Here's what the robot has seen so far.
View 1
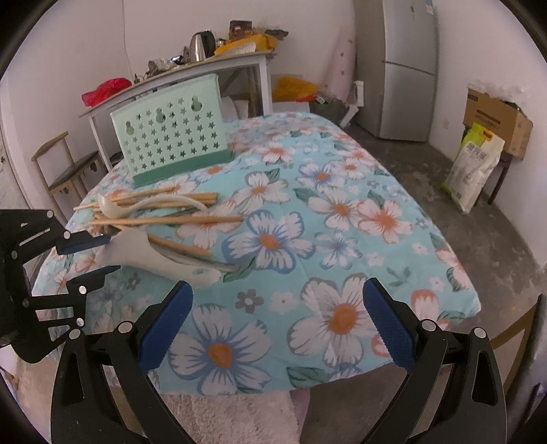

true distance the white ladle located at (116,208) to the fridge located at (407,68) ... 203.8 centimetres
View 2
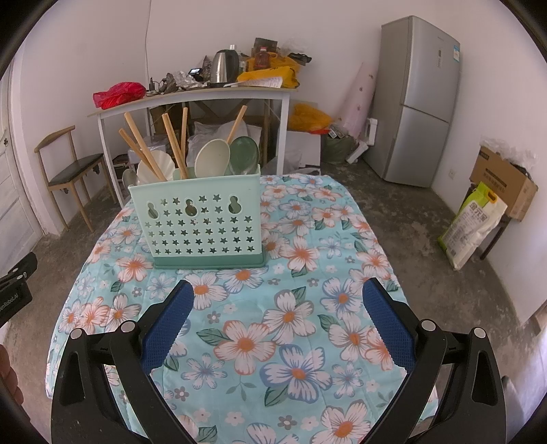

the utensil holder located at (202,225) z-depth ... 26.6 centimetres
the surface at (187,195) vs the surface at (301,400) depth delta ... 7.6 centimetres
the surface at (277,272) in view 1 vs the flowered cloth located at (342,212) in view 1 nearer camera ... The surface at (277,272) in view 1
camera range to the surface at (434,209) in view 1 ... 94.5 centimetres
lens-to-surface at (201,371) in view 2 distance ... 18.0 centimetres
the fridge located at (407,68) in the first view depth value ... 114.6 centimetres
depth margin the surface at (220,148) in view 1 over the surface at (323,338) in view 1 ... 16.9 centimetres
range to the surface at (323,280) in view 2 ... 30.0 centimetres
